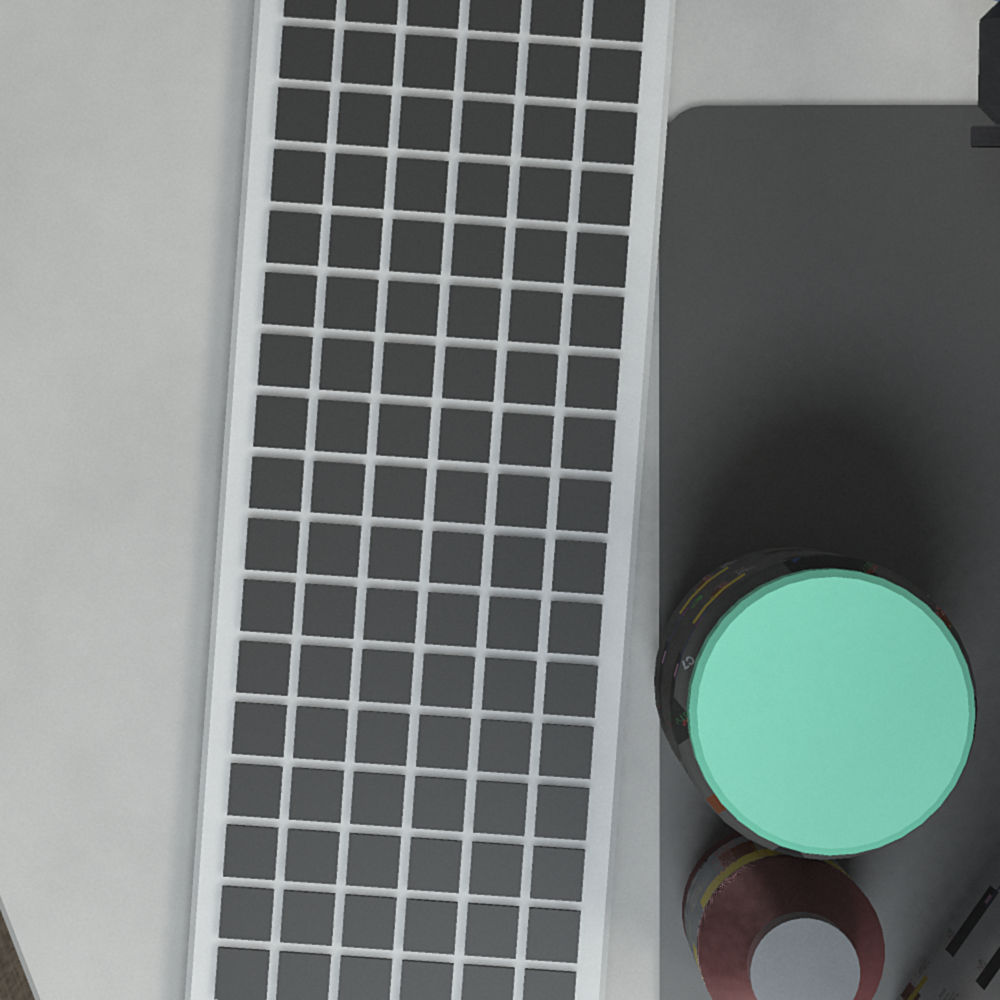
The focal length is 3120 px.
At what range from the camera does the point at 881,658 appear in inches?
33.17

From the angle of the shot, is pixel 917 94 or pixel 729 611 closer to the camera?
pixel 729 611

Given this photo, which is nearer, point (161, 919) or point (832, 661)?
point (832, 661)

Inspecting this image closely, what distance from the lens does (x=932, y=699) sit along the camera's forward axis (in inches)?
33.18

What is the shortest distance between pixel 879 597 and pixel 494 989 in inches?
7.94

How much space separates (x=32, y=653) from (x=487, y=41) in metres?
0.24

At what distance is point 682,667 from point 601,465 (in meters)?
0.12

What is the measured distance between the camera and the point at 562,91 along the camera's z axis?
0.96 metres

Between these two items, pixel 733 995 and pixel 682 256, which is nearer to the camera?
pixel 733 995

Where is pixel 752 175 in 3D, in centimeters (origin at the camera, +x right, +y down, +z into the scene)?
(7.9, -10.1, 97.5)

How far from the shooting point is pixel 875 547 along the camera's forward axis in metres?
0.98

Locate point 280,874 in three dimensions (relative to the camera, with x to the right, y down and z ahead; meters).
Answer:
(-0.068, 0.116, 0.965)

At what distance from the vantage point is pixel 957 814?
976 mm

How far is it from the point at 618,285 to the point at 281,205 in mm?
107

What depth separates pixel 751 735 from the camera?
0.84 metres

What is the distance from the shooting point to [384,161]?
96.0cm

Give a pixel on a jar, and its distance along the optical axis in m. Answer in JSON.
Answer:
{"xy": [816, 701], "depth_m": 0.843}

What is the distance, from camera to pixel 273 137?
3.161 feet
